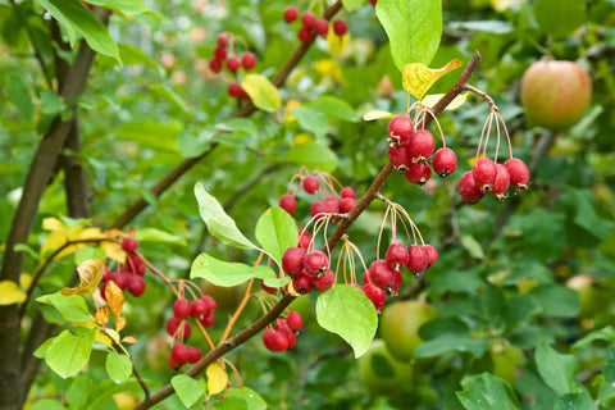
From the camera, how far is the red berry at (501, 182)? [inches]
20 inches
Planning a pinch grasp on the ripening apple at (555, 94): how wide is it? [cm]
7 centimetres
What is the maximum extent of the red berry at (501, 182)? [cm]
2 centimetres
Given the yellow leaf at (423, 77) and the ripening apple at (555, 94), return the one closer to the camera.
The yellow leaf
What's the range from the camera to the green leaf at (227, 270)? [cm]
51 centimetres
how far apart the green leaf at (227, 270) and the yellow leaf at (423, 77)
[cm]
15 centimetres
